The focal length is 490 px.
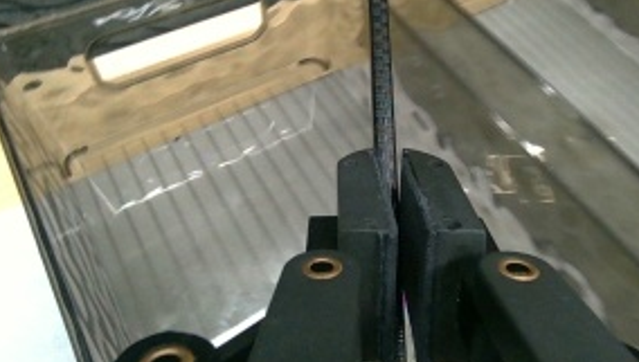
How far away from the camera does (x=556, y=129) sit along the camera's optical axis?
0.189m

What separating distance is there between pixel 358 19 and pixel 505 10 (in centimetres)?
14.0

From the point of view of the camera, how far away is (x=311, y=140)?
0.847ft

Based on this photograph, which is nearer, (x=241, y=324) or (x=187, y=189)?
(x=241, y=324)

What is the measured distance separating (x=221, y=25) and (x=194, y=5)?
18 millimetres

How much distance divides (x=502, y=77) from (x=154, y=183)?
170 millimetres

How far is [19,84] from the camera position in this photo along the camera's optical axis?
20.8 centimetres

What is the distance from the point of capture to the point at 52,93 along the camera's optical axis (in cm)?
22.1

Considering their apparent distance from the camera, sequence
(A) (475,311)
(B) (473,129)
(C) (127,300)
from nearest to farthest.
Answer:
(A) (475,311) < (B) (473,129) < (C) (127,300)

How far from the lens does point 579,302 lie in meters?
0.064

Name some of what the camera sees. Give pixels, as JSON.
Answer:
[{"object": "black chopstick", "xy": [381, 59]}]

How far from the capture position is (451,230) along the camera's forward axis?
0.077 m

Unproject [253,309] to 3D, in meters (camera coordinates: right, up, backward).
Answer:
(-0.028, -0.055, -0.214)

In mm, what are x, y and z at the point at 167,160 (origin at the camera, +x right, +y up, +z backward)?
(-76, 10, -251)

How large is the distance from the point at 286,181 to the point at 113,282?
0.293ft

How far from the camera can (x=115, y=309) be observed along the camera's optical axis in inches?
8.28

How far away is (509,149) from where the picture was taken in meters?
0.179

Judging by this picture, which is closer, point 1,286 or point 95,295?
point 95,295
